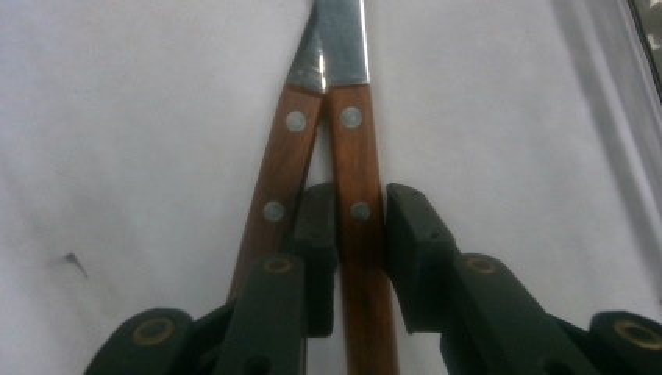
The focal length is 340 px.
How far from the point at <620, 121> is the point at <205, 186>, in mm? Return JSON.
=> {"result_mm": 145}
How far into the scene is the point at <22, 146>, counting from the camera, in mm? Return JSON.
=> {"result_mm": 104}
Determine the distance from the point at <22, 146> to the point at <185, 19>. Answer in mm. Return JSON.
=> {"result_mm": 64}
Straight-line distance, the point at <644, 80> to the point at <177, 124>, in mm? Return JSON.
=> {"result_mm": 159}
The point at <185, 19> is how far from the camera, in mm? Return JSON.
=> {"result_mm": 106}
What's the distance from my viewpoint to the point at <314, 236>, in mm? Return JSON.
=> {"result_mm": 70}
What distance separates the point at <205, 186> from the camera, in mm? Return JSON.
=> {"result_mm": 109}
